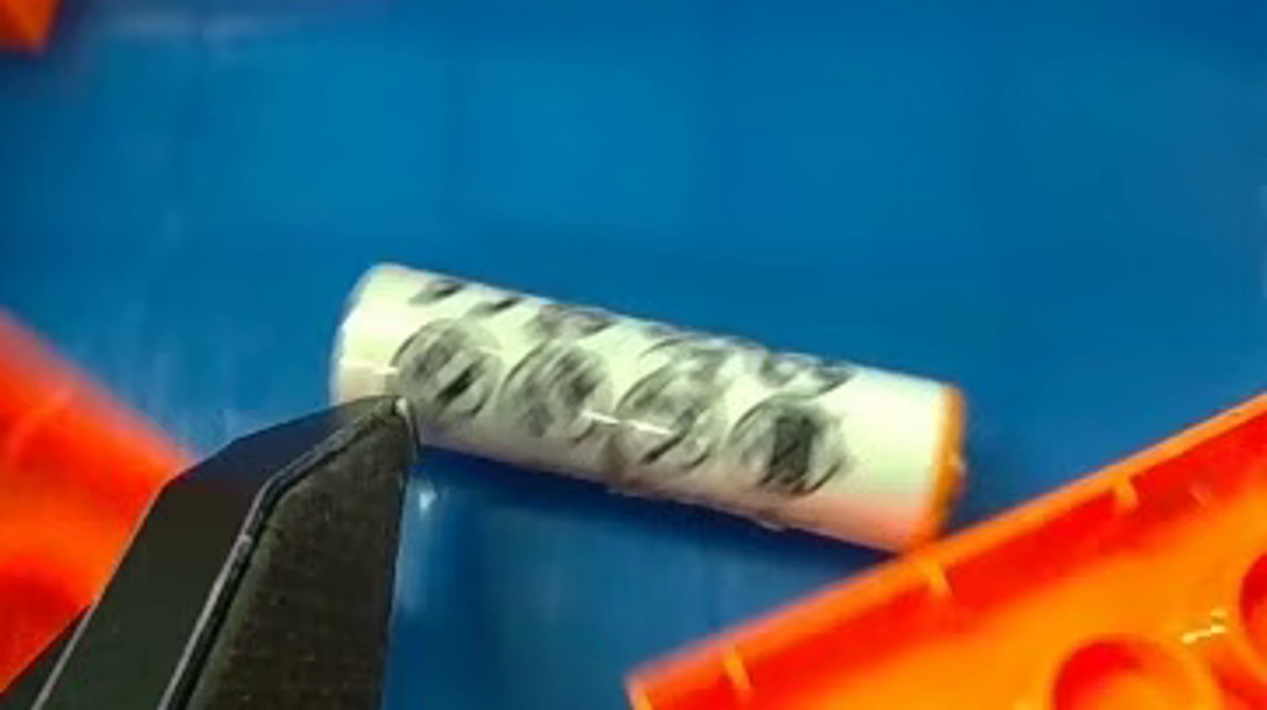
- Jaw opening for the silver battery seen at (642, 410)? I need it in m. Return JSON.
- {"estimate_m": 0.014}
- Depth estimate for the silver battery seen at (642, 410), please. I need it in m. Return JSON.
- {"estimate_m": 0.108}
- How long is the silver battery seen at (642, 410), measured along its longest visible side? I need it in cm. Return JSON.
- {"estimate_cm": 5.0}
